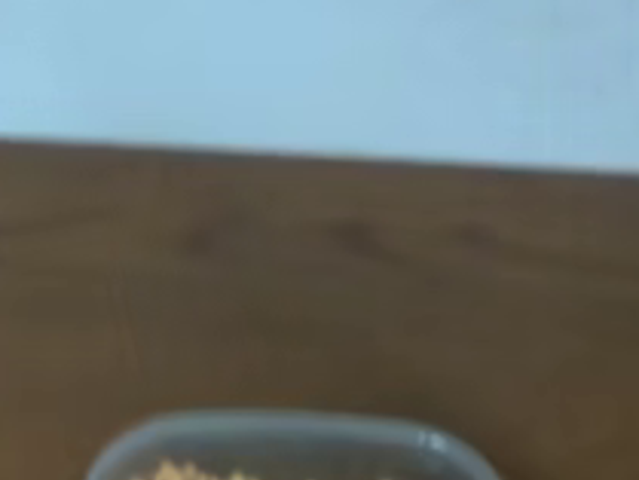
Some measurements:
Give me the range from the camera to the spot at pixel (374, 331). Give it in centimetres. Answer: The camera is 54 cm from the spot at pixel (374, 331).
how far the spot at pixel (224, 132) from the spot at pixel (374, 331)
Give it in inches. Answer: Around 7 in, point to point.
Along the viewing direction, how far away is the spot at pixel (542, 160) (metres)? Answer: I'd say 0.67 m.
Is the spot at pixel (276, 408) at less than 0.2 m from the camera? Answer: no
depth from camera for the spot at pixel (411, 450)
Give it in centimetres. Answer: Depth: 40 cm.
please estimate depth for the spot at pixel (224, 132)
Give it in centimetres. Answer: Somewhere near 64 cm.
